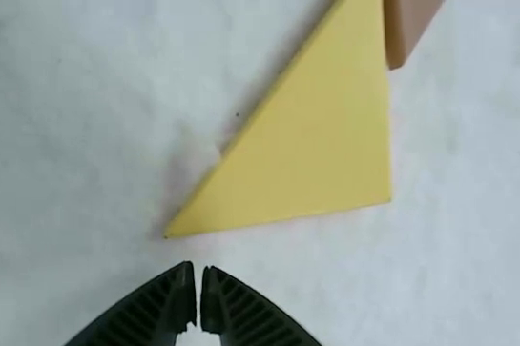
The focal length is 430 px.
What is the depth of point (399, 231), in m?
0.155
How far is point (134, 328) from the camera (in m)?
0.105
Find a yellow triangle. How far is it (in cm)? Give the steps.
Position in the image: (308, 154)
Edge pixels: (260, 107), (385, 201)
Apparent size = sqrt((385 - 260)^2 + (201 - 107)^2) = 156 px
Actual size: about 5.3 cm
Distance = focal length * actual size / apparent size = 430 * 5.3 / 156 = 14.6 cm
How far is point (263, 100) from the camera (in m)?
0.140
